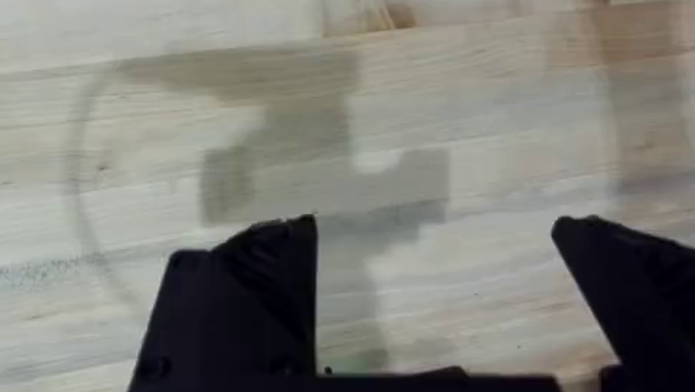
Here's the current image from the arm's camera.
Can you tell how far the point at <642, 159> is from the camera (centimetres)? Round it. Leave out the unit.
47
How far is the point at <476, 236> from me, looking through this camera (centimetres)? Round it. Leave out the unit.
45
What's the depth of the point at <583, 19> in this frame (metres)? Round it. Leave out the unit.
0.44
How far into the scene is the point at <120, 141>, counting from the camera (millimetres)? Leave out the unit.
381
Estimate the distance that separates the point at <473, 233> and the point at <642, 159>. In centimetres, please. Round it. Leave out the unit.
16
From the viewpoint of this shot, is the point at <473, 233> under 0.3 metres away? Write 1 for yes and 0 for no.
0
